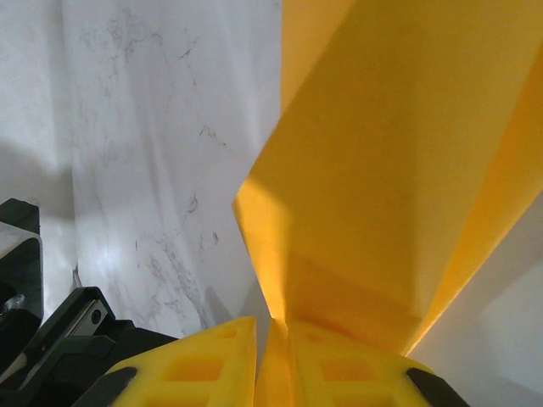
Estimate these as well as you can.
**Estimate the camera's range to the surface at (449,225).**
The camera sees the surface at (449,225) at a depth of 6.4 centimeters.

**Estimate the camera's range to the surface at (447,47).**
The camera sees the surface at (447,47) at a depth of 5.6 centimeters.

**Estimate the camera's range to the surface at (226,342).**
The camera sees the surface at (226,342) at a depth of 7.5 centimeters.

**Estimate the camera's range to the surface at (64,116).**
The camera sees the surface at (64,116) at a depth of 56.9 centimeters.

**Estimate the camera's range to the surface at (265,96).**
The camera sees the surface at (265,96) at a depth of 10.9 centimeters.

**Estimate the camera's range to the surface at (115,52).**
The camera sees the surface at (115,52) at a depth of 25.6 centimeters.

